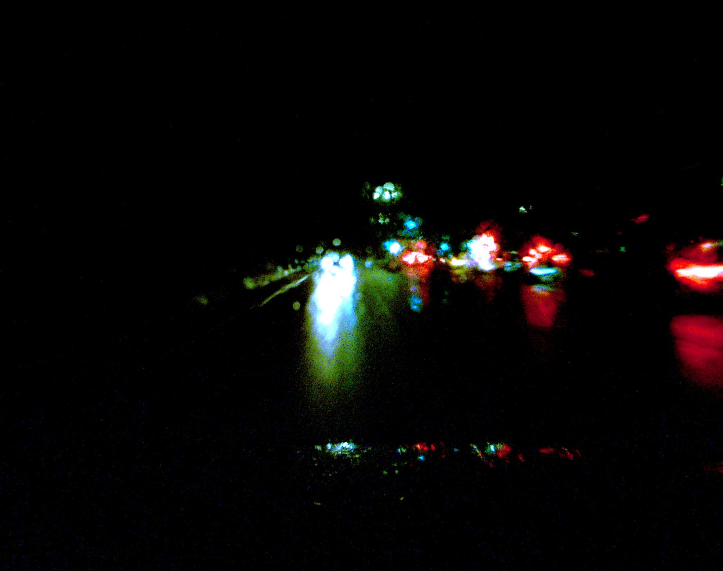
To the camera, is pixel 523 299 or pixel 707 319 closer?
pixel 707 319

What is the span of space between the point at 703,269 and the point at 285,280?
17341mm

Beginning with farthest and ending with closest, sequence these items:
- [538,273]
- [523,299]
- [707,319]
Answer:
[538,273]
[523,299]
[707,319]

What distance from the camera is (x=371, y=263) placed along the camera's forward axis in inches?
1161

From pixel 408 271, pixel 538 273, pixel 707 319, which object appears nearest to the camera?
pixel 707 319

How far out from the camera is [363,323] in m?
8.44

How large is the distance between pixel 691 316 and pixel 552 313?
2.86 meters

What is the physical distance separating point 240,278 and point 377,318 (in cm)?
655

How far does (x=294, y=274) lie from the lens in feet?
84.8

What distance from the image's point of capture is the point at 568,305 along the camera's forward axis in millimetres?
10722

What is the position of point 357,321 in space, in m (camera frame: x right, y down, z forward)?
(-0.12, 0.88, 9.04)

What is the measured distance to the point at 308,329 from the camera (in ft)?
27.1

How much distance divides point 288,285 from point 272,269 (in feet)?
5.11

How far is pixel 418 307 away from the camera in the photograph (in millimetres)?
10853

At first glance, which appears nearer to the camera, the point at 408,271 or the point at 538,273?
the point at 538,273

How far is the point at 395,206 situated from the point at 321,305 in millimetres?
18775

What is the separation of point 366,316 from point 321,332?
2.18 meters

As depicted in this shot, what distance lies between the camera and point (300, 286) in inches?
756

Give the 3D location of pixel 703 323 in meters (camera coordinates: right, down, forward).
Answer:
(7.58, 0.82, 8.16)

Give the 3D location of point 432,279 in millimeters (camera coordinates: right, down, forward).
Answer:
(4119, -352, 21200)

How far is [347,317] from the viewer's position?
9.47 meters

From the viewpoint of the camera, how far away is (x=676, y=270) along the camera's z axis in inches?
343
